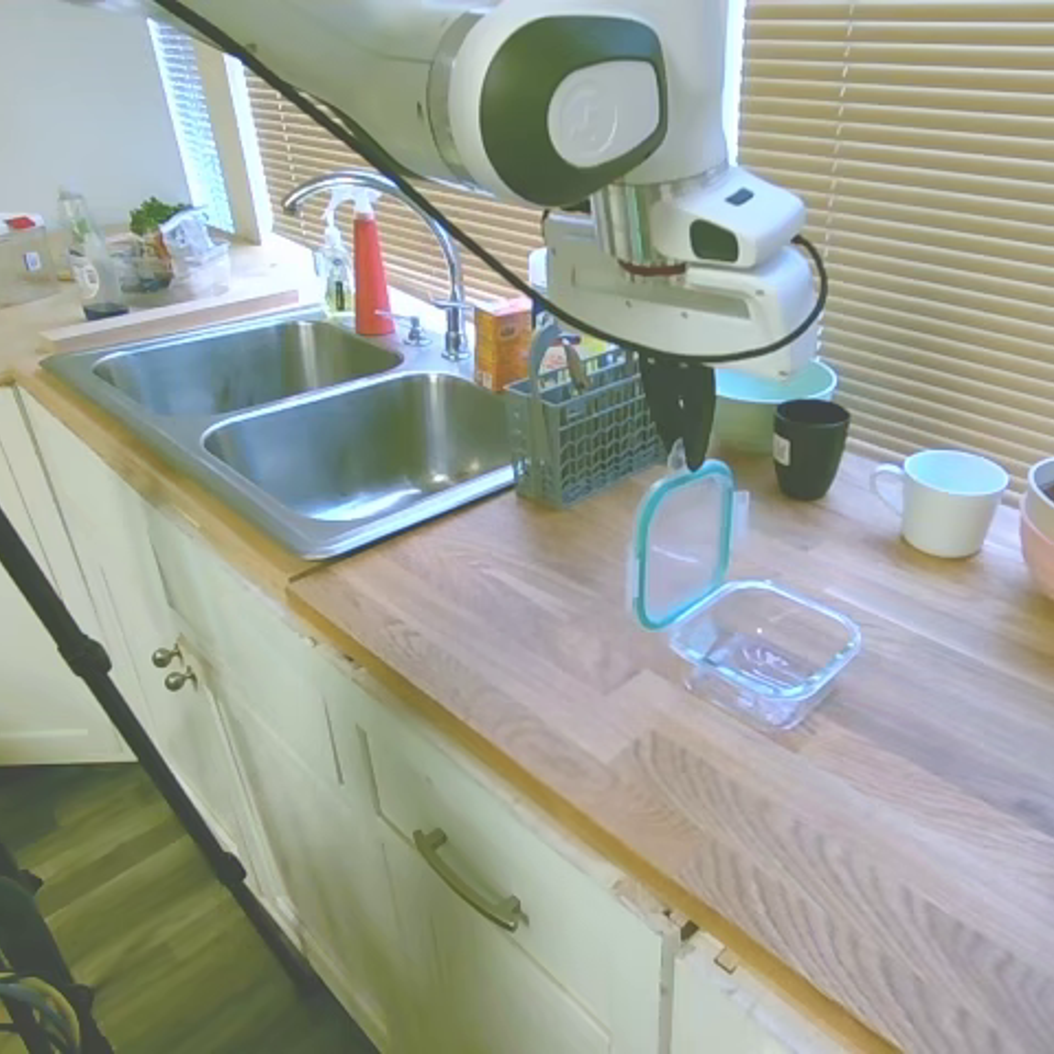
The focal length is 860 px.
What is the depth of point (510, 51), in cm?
39.6
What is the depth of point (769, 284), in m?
0.499
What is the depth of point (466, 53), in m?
0.409
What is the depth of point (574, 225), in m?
0.591
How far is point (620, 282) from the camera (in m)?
0.580
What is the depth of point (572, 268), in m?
0.597
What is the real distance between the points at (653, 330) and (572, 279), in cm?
7.1
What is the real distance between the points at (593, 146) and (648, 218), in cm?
8.3
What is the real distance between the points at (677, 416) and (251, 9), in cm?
34.8
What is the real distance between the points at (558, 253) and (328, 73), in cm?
18.6
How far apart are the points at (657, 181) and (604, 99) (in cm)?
7.7
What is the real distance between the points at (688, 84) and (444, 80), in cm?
13.1
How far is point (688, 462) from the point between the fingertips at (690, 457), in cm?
1.2
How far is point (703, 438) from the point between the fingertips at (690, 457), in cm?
2.4
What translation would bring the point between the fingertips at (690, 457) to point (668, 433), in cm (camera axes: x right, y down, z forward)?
-1.7, -1.7, -1.6
